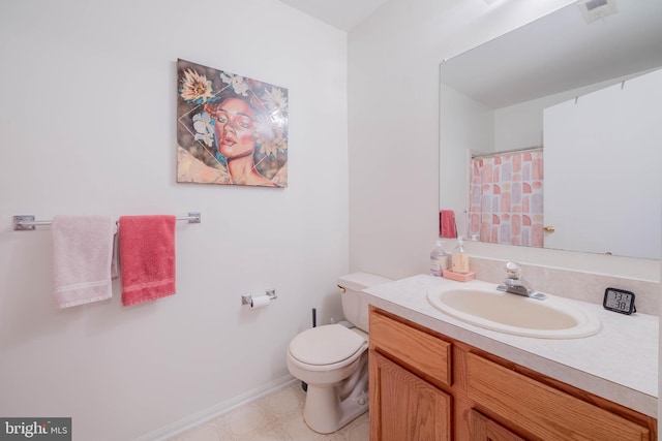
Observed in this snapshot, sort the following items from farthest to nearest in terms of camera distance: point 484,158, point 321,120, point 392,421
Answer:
1. point 321,120
2. point 484,158
3. point 392,421

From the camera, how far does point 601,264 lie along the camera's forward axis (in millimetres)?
988

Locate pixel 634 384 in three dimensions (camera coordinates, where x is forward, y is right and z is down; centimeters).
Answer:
(55, 63, 34)

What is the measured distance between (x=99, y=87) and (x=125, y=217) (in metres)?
0.60

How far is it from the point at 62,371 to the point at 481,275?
1.94 metres

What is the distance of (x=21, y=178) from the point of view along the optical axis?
108 centimetres

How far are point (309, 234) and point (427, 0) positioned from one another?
1.55 m

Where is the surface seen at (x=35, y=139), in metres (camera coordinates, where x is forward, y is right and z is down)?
(1.09, -1.22, -0.33)

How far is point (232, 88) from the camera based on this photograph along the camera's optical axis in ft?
4.96

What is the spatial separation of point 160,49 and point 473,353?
189cm

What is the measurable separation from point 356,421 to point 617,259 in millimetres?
1438

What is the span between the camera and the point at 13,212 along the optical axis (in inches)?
42.0

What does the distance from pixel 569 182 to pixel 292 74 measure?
5.35 feet

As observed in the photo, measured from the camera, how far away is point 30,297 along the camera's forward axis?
3.60ft

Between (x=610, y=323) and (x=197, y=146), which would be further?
(x=197, y=146)

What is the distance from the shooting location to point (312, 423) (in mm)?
1419

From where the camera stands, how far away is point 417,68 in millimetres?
1550

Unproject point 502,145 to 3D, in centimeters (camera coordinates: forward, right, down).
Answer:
(123, 79, -35)

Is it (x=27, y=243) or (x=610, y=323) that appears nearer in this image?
(x=610, y=323)

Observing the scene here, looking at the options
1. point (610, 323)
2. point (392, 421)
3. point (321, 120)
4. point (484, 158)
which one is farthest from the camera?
point (321, 120)

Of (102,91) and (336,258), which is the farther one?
(336,258)

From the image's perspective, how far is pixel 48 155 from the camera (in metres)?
1.12

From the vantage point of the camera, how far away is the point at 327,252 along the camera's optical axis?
78.0 inches
